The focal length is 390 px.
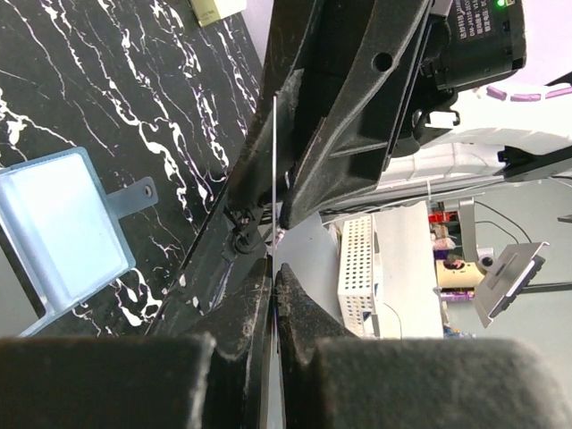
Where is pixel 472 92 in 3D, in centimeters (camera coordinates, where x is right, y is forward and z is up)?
(16.7, 34.9, 10.9)

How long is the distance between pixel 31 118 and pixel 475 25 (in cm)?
29.8

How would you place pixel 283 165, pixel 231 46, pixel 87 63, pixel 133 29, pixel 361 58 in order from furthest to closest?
1. pixel 231 46
2. pixel 133 29
3. pixel 87 63
4. pixel 283 165
5. pixel 361 58

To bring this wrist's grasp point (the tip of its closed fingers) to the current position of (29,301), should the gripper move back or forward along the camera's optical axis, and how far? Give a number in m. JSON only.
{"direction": "forward", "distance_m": 0.087}

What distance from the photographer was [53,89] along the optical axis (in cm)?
28.9

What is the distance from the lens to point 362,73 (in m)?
0.16

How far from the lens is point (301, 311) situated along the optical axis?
91 millimetres

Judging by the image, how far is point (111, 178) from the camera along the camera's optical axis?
329 millimetres

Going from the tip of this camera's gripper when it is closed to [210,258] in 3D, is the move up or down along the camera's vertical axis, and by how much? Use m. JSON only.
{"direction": "down", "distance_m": 0.033}

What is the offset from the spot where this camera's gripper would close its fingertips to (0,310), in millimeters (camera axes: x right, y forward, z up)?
(-161, 70, -37)

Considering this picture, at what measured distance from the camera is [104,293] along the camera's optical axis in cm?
30.3

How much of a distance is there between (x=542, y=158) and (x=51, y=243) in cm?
49.3

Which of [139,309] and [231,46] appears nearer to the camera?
[139,309]

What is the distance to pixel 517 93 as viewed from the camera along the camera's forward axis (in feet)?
1.22

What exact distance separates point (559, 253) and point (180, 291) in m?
3.42

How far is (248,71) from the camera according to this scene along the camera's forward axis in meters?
0.64

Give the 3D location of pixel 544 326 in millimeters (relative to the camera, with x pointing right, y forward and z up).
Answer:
(1874, 2799, -814)

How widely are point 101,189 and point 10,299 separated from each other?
10.4 centimetres

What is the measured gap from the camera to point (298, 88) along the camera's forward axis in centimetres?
17.9

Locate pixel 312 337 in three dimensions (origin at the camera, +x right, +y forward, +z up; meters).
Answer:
(0.005, 0.075, -0.024)

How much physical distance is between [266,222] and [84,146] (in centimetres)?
32.7

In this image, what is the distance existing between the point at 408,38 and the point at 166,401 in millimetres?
169

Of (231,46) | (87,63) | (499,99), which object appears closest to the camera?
(87,63)

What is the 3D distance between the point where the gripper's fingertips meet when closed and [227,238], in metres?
0.35

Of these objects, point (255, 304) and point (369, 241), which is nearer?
point (255, 304)

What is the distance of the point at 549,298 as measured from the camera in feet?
9.46

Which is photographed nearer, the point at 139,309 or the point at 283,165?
the point at 283,165
